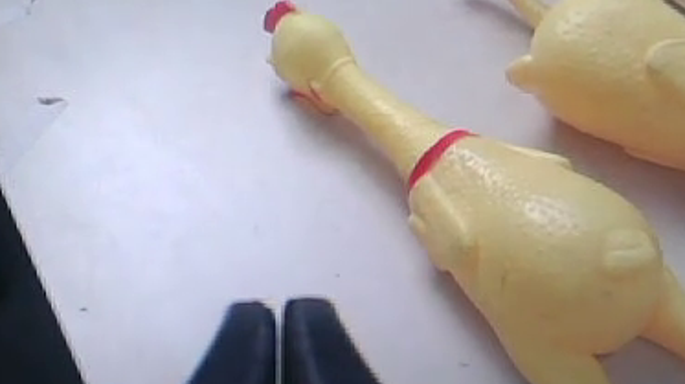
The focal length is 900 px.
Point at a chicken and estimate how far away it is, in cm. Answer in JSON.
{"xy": [561, 263], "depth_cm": 39.2}
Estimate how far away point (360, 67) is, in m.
0.529
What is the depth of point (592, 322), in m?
0.392
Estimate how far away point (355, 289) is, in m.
0.468
